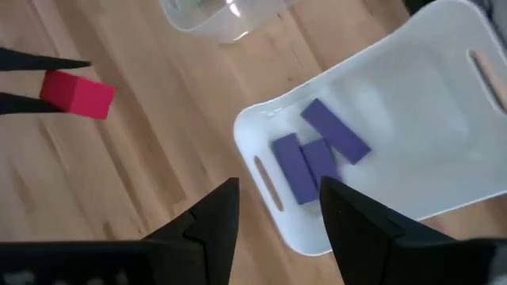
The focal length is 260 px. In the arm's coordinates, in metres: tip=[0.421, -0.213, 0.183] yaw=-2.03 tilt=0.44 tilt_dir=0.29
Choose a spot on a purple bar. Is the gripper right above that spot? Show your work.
Purple bar: pixel (318, 153)
Where the gripper would land: (316, 154)
Offset right in the picture ≈ 0.001 m
Offset up in the picture ≈ 0.000 m
Picture right, in the arm's axes = (cos(yaw), sin(yaw)) = (cos(-2.03), sin(-2.03)) = (-0.443, -0.896)
Picture up, in the arm's axes = (-sin(yaw), cos(yaw)) = (0.896, -0.443)
Move = offset right * picture right + offset up * picture up = 0.001 * (-0.443, -0.896) + 0.000 * (0.896, -0.443) = (0.000, -0.001) m
New position = tip + move = (0.421, -0.213) + (0.000, -0.001) = (0.421, -0.214) m
Length of the move = sqrt(0.000^2 + (-0.001)^2) = 0.001 m
Lined up (within 0.02 m)? 0.001 < 0.02, so yes
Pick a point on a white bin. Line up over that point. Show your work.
White bin: pixel (407, 93)
Where the gripper would land: (316, 154)
Offset right in the picture ≈ 0.085 m
Offset up in the picture ≈ 0.061 m
Picture right, in the arm's axes = (cos(yaw), sin(yaw)) = (cos(-2.03), sin(-2.03)) = (-0.443, -0.896)
Picture up, in the arm's axes = (-sin(yaw), cos(yaw)) = (0.896, -0.443)
Move = offset right * picture right + offset up * picture up = 0.085 * (-0.443, -0.896) + 0.061 * (0.896, -0.443) = (0.017, -0.103) m
New position = tip + move = (0.421, -0.213) + (0.017, -0.103) = (0.438, -0.316) m
Length of the move = sqrt(0.017^2 + (-0.103)^2) = 0.104 m
Lined up already (within 0.02 m)? 0.104 >= 0.02, so no
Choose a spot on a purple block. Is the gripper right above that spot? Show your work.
Purple block: pixel (341, 137)
Where the gripper would land: (316, 154)
Offset right in the picture ≈ 0.023 m
Offset up in the picture ≈ 0.018 m
Picture right, in the arm's axes = (cos(yaw), sin(yaw)) = (cos(-2.03), sin(-2.03)) = (-0.443, -0.896)
Picture up, in the arm's axes = (-sin(yaw), cos(yaw)) = (0.896, -0.443)
Move = offset right * picture right + offset up * picture up = 0.023 * (-0.443, -0.896) + 0.018 * (0.896, -0.443) = (0.006, -0.029) m
New position = tip + move = (0.421, -0.213) + (0.006, -0.029) = (0.427, -0.242) m
Length of the move = sqrt(0.006^2 + (-0.029)^2) = 0.030 m
Lined up (within 0.02 m)? 0.030 >= 0.02, so no
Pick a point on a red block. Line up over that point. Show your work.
Red block: pixel (81, 96)
Where the gripper would land: (316, 154)
Offset right in the picture ≈ -0.193 m
Offset up in the picture ≈ 0.055 m
Picture right, in the arm's axes = (cos(yaw), sin(yaw)) = (cos(-2.03), sin(-2.03)) = (-0.443, -0.896)
Picture up, in the arm's axes = (-sin(yaw), cos(yaw)) = (0.896, -0.443)
Move = offset right * picture right + offset up * picture up = -0.193 * (-0.443, -0.896) + 0.055 * (0.896, -0.443) = (0.135, 0.149) m
New position = tip + move = (0.421, -0.213) + (0.135, 0.149) = (0.556, -0.064) m
Length of the move = sqrt(0.135^2 + 0.149^2) = 0.201 m
Lined up already (within 0.02 m)? 0.201 >= 0.02, so no
